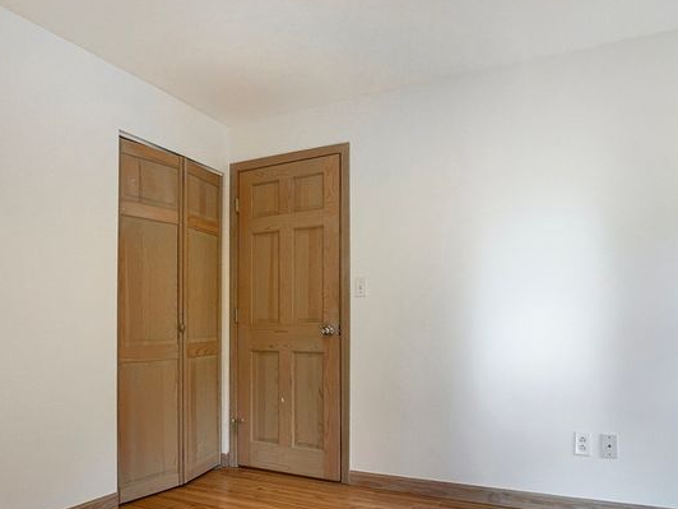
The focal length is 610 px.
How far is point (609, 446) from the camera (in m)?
3.079
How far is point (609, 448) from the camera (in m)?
3.079
